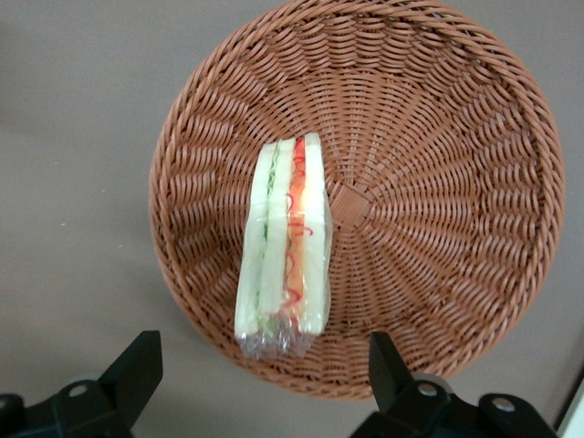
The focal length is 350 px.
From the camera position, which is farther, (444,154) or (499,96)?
(444,154)

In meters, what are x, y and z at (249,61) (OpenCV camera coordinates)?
(-0.031, -0.113, 0.246)

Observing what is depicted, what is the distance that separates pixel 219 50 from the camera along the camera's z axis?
236 mm

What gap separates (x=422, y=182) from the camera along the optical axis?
11.03 inches

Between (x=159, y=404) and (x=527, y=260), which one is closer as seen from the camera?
(x=527, y=260)

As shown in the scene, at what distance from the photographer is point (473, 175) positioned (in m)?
0.287

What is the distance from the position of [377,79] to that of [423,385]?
23.5 cm

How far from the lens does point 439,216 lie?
0.287m

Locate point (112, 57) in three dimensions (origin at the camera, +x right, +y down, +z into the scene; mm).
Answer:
(-150, -137, 290)

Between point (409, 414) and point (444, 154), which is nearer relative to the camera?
point (409, 414)

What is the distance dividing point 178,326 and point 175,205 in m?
0.125

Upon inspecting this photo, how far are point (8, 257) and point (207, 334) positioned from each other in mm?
204

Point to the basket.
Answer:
(439, 182)

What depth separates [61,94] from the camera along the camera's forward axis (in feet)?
0.967

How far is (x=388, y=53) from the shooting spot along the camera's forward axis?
25.8cm

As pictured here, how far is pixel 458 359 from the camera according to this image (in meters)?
0.268

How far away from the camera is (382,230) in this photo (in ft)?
0.953

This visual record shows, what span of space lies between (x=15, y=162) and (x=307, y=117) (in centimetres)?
25.4
